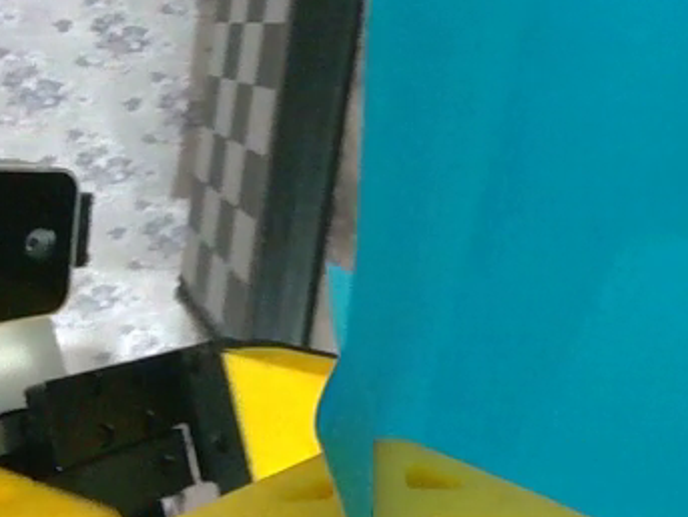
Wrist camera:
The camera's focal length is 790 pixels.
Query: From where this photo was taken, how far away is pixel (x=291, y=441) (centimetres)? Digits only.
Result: 23.4
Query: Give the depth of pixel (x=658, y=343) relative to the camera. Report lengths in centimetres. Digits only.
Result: 15.7
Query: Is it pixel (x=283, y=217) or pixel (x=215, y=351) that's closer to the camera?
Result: pixel (x=215, y=351)
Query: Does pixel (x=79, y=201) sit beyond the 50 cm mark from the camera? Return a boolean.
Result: False
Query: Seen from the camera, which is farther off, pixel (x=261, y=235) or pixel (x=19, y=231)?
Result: pixel (x=261, y=235)
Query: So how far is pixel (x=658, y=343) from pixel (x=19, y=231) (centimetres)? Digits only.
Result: 16.1
